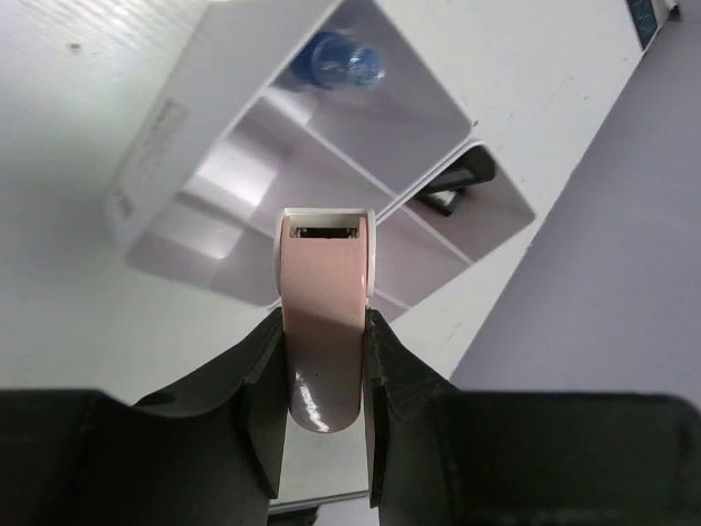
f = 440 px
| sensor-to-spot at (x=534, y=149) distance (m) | 0.483 |
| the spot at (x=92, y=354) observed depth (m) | 0.288 |
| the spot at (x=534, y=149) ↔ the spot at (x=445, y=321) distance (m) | 0.218 |
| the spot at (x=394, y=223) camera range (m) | 0.347 |
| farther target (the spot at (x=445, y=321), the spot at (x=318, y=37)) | spot at (x=445, y=321) |
